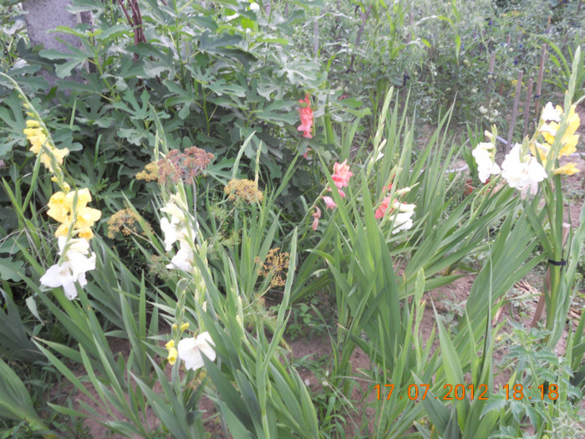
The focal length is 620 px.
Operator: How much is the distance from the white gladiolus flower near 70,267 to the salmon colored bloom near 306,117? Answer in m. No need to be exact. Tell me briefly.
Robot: Somewhere around 1.2 metres.
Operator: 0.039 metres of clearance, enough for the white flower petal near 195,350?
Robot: No.
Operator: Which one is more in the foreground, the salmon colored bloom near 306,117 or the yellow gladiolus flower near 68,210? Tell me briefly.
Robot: The yellow gladiolus flower.
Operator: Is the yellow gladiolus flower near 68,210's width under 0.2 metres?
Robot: Yes.
